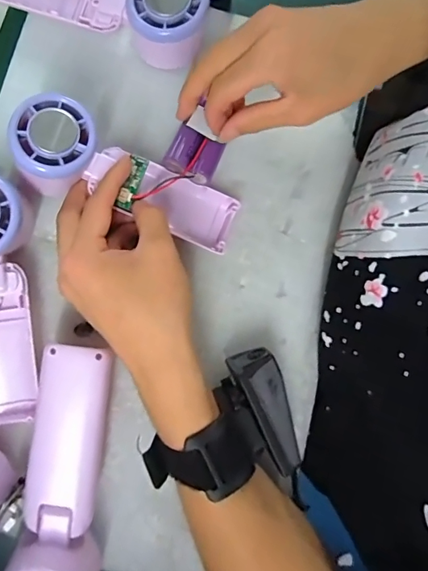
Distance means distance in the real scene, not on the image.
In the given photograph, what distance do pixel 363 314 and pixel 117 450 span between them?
0.182 meters

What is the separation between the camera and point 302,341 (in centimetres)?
33.6

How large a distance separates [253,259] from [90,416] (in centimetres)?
15.2

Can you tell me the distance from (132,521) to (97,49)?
33.2 centimetres

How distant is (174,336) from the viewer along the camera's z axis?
0.255 m

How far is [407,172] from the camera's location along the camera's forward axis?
0.264 meters

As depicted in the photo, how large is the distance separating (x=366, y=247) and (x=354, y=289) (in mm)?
27

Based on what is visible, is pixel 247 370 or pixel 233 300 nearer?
pixel 247 370

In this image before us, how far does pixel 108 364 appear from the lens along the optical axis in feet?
0.898

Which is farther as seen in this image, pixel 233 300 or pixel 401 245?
pixel 233 300

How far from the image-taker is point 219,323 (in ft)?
1.067

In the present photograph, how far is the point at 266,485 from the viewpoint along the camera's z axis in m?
0.301

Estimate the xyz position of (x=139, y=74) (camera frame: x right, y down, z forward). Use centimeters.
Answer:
(-5.7, -16.3, 31.3)

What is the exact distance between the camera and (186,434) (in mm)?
263

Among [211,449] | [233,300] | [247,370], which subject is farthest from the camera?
[233,300]

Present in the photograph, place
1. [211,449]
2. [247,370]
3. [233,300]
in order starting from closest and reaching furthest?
[211,449]
[247,370]
[233,300]

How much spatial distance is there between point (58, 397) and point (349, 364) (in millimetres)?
178

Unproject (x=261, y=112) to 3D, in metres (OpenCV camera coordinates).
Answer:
(0.029, -0.112, 0.278)

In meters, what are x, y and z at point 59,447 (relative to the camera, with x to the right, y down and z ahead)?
(-0.095, 0.095, 0.271)

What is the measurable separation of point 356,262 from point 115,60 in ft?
0.733

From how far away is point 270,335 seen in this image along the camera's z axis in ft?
1.091

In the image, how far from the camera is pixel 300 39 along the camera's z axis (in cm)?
23.9

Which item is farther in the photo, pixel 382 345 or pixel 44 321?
pixel 44 321
